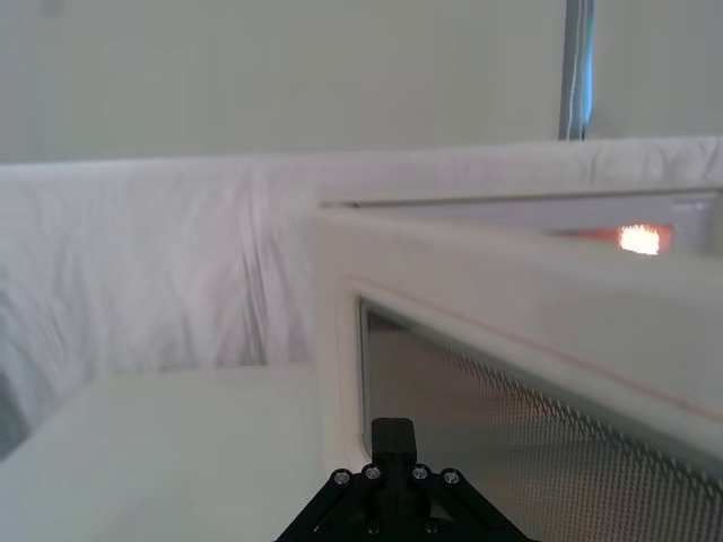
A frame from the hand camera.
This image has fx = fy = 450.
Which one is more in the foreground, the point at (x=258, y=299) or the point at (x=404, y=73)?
point at (x=258, y=299)
